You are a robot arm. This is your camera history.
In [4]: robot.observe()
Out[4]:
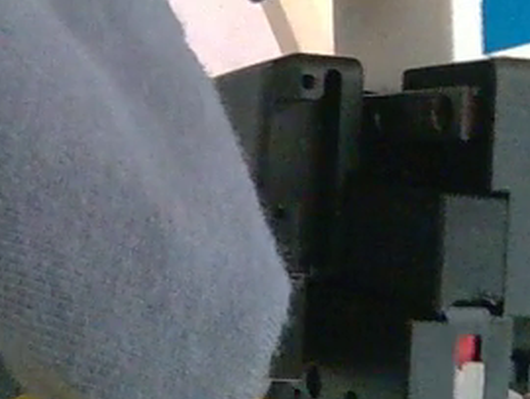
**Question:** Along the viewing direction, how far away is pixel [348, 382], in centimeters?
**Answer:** 14.2 cm.

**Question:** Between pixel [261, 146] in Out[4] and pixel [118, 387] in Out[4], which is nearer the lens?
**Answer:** Pixel [118, 387] in Out[4].

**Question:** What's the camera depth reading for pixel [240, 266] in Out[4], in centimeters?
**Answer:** 7.5 cm.

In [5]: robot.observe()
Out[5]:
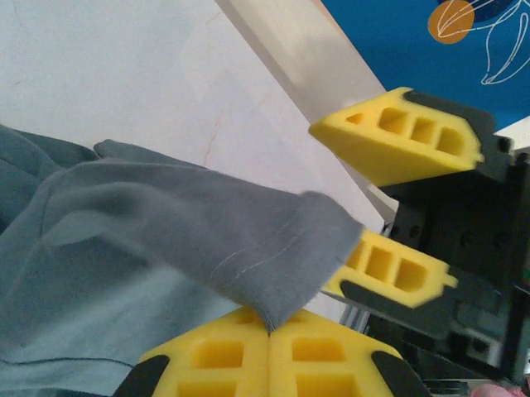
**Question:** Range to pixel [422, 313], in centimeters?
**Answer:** 11.1 cm.

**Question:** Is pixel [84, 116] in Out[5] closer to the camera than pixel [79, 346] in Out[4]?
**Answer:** No.

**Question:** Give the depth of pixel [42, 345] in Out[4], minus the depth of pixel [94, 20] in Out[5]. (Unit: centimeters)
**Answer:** -34.1 cm.

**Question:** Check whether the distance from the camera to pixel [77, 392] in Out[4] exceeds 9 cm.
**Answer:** No.

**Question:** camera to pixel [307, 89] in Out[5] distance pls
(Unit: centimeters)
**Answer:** 65.5 cm.

